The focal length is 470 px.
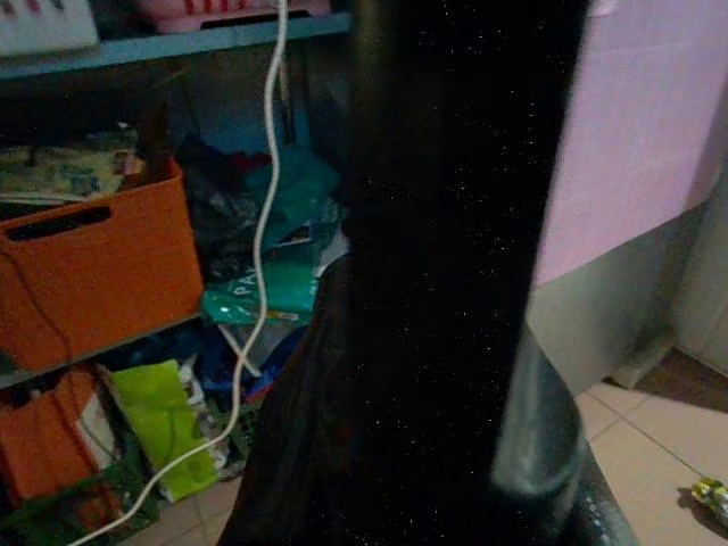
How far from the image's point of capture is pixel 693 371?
1062mm

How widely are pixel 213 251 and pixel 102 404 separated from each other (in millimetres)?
292

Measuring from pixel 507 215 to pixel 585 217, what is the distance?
2.101ft

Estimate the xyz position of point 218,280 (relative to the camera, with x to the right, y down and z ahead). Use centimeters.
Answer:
(-19.9, 1.1, 61.4)

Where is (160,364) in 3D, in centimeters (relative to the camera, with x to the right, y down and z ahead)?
(-30.0, 13.4, 66.5)

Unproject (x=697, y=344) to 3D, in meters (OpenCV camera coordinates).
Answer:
(0.768, 0.169, 1.081)

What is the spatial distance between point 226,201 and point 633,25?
513 millimetres

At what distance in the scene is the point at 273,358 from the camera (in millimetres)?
694

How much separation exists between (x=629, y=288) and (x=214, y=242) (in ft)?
2.36

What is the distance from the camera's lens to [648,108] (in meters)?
0.59

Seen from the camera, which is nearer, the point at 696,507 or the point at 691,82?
the point at 691,82

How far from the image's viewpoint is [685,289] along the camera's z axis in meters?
0.99

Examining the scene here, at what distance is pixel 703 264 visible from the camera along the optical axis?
1001 millimetres

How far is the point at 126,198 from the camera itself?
0.49 m

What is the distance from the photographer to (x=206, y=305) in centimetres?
59.1

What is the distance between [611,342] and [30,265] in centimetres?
92.7

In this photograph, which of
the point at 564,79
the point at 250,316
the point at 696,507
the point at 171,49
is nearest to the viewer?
the point at 564,79

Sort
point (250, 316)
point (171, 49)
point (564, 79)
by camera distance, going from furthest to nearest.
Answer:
point (250, 316), point (171, 49), point (564, 79)

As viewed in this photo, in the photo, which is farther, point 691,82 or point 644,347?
point 644,347

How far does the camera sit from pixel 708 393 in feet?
3.32

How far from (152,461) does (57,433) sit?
0.14m

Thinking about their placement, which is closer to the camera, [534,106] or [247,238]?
[534,106]

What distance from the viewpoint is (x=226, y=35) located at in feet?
1.65
